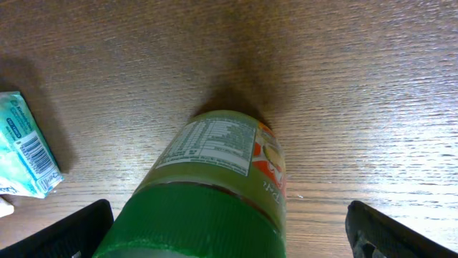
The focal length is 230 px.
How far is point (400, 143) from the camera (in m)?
0.12
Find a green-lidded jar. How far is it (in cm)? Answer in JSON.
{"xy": [204, 211], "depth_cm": 6.6}
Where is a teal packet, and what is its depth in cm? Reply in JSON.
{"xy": [31, 175], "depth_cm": 16.2}
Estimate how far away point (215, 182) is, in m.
0.07
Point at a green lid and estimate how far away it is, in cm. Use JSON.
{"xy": [184, 218], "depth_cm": 6.3}
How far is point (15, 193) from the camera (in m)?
0.17
